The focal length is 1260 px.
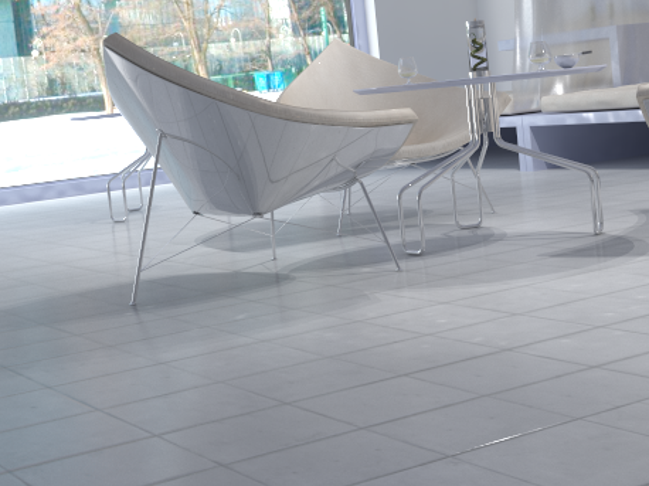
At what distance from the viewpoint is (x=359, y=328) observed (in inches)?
112

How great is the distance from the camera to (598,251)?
12.0 feet

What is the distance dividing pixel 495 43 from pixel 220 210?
671 cm

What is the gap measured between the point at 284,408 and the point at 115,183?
6.69 meters

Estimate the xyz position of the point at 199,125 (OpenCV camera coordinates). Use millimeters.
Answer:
(-342, -321, 3415)

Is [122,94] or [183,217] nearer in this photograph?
[122,94]

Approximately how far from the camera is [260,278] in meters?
3.79

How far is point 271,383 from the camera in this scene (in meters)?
2.40

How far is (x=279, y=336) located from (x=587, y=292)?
2.47 feet

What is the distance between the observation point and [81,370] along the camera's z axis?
2689 mm

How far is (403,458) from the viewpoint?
1.84 metres

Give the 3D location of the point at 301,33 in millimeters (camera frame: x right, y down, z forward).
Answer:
(-212, -1898, 11293)

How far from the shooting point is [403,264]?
12.4ft

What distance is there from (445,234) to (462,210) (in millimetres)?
758

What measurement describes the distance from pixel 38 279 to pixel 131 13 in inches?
257

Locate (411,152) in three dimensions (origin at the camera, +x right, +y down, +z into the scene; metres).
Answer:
(0.33, -0.34, 4.73)

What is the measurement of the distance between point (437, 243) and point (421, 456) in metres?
2.40

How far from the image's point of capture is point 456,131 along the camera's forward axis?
4.90m

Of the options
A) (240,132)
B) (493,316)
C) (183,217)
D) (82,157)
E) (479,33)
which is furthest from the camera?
(82,157)

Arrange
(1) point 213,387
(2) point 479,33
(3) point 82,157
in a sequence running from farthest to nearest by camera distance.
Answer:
(3) point 82,157 > (2) point 479,33 > (1) point 213,387

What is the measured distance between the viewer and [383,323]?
2.88 metres

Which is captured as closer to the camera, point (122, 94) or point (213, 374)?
point (213, 374)

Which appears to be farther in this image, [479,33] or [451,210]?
[451,210]
